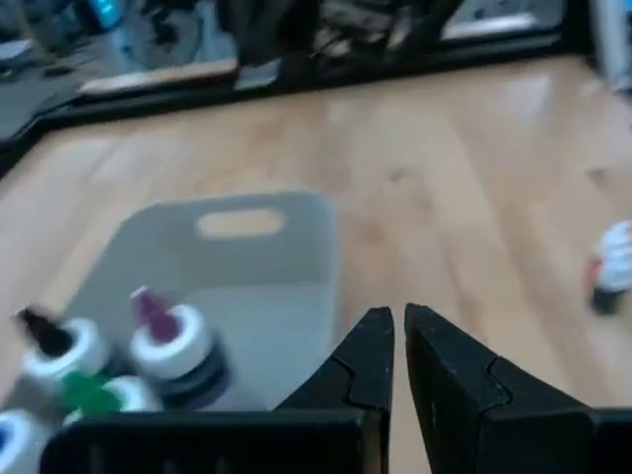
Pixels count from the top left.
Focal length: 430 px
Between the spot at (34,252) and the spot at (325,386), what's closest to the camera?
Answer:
The spot at (325,386).
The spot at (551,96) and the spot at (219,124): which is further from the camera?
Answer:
The spot at (219,124).
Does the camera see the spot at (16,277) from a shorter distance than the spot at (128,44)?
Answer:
Yes.
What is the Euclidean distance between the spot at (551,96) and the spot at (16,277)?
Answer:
Approximately 22 inches.
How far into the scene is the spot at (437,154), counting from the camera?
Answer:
Approximately 16 inches.
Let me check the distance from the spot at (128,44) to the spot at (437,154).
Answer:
Approximately 133 inches.
